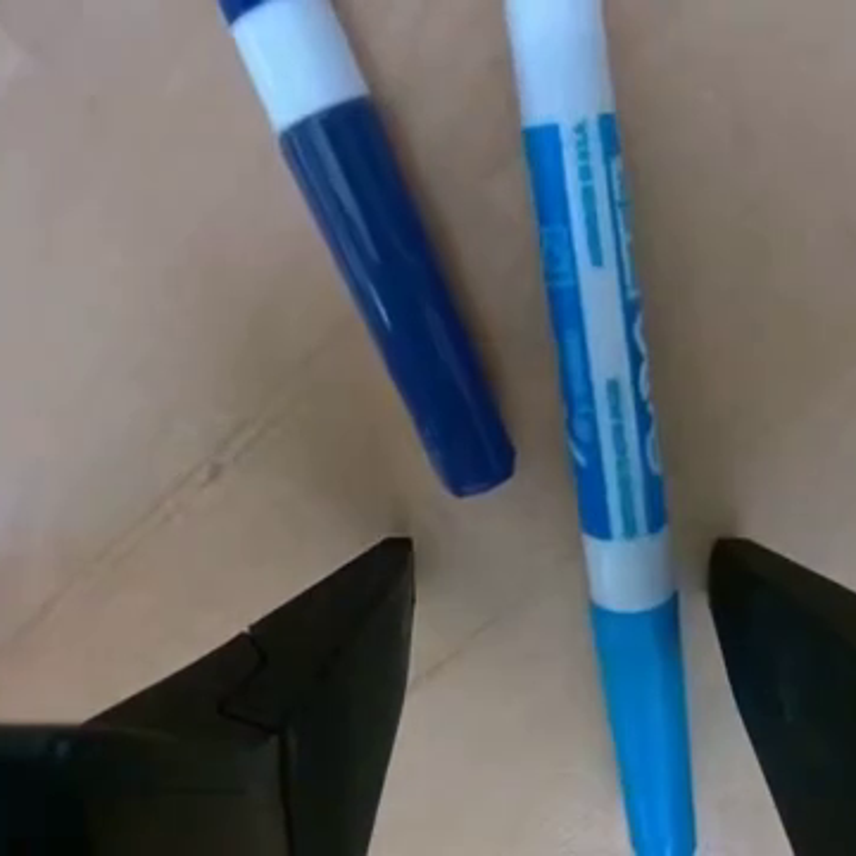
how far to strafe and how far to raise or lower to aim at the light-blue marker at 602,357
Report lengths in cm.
0.5 cm to the right and 3.4 cm up should do it.
